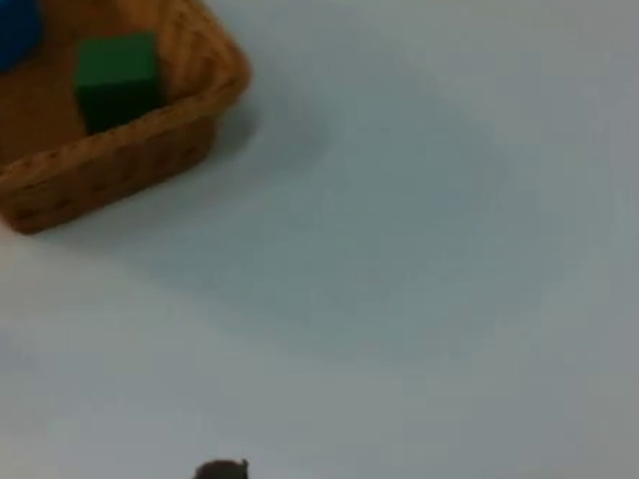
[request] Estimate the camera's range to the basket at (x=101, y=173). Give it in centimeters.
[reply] 51.8 centimeters
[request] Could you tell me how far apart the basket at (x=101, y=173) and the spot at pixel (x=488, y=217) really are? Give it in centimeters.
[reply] 23.3 centimeters
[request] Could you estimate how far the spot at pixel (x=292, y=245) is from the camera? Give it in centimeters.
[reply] 52.4 centimeters
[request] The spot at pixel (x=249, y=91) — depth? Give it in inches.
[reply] 24.6 inches
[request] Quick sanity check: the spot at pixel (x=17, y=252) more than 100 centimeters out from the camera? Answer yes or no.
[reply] no
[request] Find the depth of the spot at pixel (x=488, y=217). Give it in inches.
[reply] 21.1 inches
